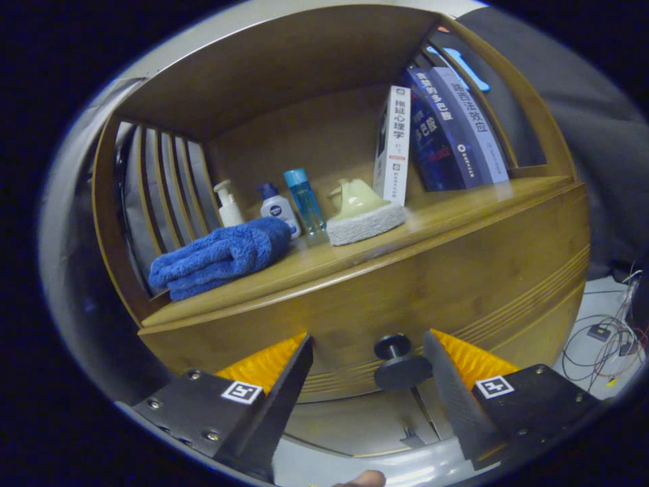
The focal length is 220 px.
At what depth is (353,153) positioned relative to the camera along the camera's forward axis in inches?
18.45

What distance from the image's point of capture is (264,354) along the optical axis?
11.4 centimetres

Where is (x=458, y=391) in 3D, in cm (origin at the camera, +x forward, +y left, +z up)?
(5.9, -5.2, -7.2)

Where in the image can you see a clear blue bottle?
(305, 199)

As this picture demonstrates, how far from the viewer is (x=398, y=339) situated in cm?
13.5

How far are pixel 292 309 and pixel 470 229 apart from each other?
0.454 feet

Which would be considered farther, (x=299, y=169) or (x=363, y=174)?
(x=363, y=174)

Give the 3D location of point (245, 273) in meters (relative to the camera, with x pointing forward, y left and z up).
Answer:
(0.223, 0.085, -0.035)

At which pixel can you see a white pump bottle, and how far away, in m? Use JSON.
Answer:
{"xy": [228, 204], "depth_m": 0.442}

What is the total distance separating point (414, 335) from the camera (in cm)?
13.9

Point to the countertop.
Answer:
(470, 203)

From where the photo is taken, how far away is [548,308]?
126 millimetres

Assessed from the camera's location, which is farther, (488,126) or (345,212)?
(488,126)

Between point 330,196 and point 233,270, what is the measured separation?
9.59 inches

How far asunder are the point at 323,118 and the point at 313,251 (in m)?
0.432

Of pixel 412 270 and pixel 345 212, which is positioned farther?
pixel 345 212

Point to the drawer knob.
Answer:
(401,362)

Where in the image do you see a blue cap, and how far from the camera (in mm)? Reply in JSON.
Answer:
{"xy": [268, 191], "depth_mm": 435}

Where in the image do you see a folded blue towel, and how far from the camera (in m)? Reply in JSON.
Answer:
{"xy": [220, 257], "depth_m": 0.213}

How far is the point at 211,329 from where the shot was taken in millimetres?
155

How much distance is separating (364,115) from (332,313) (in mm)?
520

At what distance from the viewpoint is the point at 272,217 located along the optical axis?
1.061 feet

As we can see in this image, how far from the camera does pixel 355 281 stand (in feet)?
0.447
